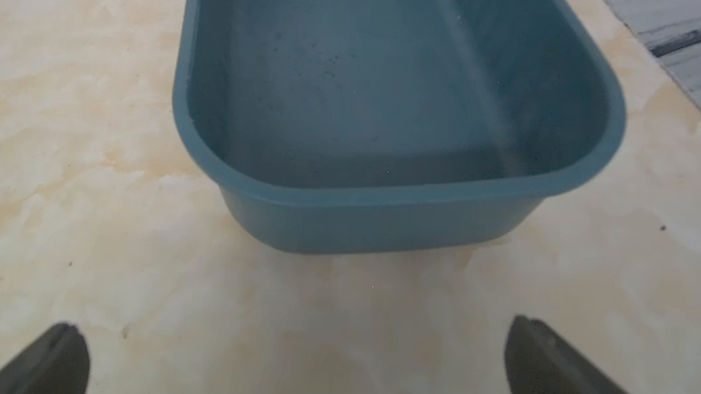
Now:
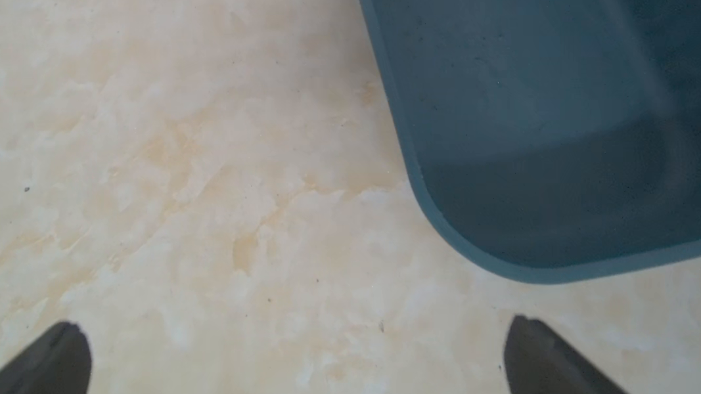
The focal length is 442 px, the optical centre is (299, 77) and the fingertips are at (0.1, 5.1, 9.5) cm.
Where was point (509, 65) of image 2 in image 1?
[356, 82]
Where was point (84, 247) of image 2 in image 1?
out of view
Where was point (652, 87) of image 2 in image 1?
[493, 116]
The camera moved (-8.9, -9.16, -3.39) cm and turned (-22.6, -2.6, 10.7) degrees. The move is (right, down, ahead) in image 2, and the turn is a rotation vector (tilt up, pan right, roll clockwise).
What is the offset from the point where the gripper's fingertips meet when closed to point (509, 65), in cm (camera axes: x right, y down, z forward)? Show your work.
Same point in image 1: (356, 82)
Lens distortion: small
Corrected for the turn = (356, 82) rotated by (22.6, 2.6, -10.7) degrees = (365, -115)
Parallax in y = -115 − 65 = -180 px
Pixels from centre = -115 − 77 = -192 px
Depth = (focal length × move down − pixels from centre × move ahead) ÷ parallax = (442 × (-9.16) − (-192) × (-3.39)) ÷ (-180) = (-4048.72 − 650.88) ÷ (-180) = -4699.6 ÷ (-180) = 26.1 cm
Right of the camera = (x − centre x) × depth ÷ focal length = (509 − 299) × 26.1 ÷ 442 = 12.4 cm
Down from the camera = (y − centre y) × depth ÷ focal length = (65 − 77) × 26.1 ÷ 442 = -0.7 cm
From the fingertips = (right, down, depth) − fingertips = (12.4, -0.7, 26.1) − (0.1, 5.1, 9.5) = (12.3, -5.8, 16.6) cm
Would closing now pinch that exact spot? no
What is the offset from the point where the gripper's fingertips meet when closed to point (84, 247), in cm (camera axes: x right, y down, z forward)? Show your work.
Same point in image 1: out of view, so can't triangulate
Estimated depth ≈ 26.4 cm
Right of the camera ≈ -12.9 cm
Down from the camera ≈ 9.4 cm
From the fingertips = (right, down, depth) − fingertips = (-12.9, 9.4, 26.4) − (0.1, 5.1, 9.5) = (-13.0, 4.3, 16.9) cm
Would closing now pinch that exact spot? no
